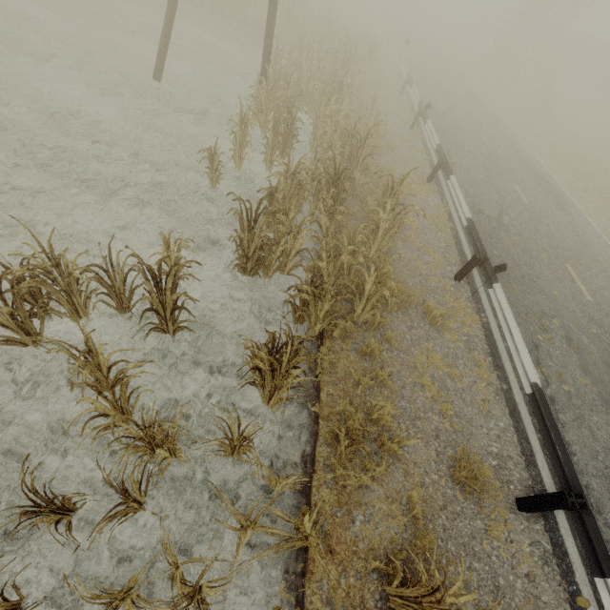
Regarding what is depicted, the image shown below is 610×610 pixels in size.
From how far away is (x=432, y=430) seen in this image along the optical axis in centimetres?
515

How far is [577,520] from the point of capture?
418 cm

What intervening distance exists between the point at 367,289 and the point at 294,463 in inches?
118

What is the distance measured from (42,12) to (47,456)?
680 inches

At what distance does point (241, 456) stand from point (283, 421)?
81cm

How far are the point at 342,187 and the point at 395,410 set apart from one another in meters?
4.98

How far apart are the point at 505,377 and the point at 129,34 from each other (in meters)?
18.8

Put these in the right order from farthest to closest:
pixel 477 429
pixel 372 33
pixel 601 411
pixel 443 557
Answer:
1. pixel 372 33
2. pixel 601 411
3. pixel 477 429
4. pixel 443 557

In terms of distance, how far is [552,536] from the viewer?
4531 mm

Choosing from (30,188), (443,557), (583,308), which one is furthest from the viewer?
(583,308)

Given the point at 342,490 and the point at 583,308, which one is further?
the point at 583,308

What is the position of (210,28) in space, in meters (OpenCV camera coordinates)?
(-5.15, -15.02, 16.55)

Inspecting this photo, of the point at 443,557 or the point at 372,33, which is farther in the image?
the point at 372,33

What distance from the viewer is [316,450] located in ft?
15.3

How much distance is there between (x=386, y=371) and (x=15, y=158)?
30.8 ft

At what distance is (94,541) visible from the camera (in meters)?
3.58

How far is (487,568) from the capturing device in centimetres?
412

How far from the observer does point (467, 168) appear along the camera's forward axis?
12.6m

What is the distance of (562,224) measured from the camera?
11.6 m

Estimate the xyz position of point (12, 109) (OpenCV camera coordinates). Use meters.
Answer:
(-7.69, -5.16, 8.03)

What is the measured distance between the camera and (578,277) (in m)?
9.26

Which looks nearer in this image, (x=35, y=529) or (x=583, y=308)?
(x=35, y=529)

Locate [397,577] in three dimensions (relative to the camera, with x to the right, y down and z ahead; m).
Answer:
(1.02, 2.99, 3.35)
